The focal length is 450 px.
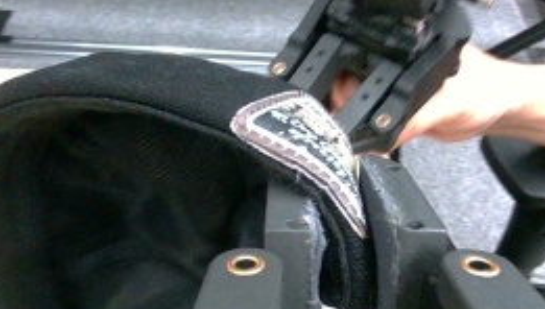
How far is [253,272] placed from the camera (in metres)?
0.072

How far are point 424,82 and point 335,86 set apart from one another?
48 mm

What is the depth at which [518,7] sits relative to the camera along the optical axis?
1635 mm

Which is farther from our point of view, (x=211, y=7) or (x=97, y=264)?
(x=211, y=7)

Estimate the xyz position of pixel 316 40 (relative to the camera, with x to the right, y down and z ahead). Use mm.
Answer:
(22, -56, 225)

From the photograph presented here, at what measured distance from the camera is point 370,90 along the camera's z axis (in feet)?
0.658

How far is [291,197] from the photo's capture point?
90 mm

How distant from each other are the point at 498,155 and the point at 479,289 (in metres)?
0.357

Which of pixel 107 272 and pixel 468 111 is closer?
pixel 107 272

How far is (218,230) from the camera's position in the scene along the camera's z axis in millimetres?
172

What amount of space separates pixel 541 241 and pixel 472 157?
82.1 cm

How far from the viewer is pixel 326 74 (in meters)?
0.220

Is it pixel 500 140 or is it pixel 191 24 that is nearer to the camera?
pixel 500 140

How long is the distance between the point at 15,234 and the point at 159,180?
0.050 metres

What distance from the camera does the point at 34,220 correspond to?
162 mm

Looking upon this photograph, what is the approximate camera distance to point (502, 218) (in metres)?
1.134

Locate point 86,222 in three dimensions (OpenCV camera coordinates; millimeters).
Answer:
(-70, 26, 173)
